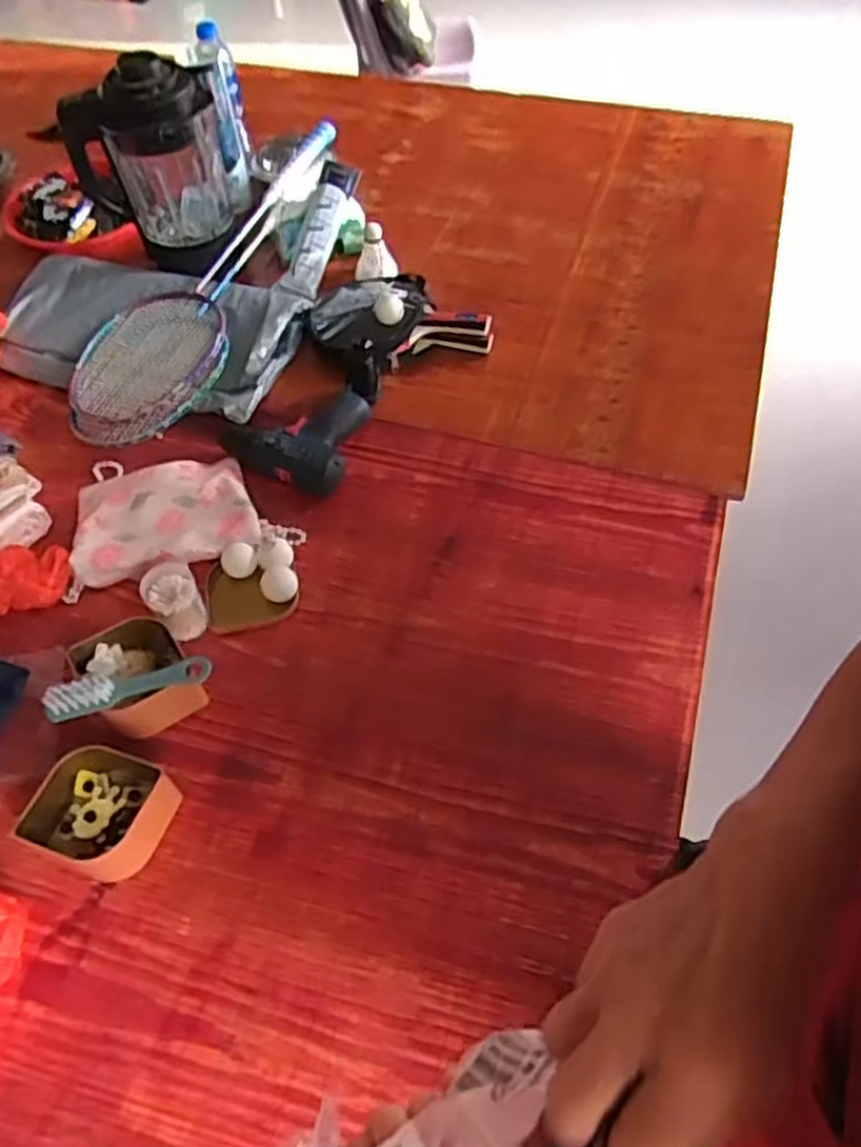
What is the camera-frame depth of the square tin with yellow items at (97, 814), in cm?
70.9
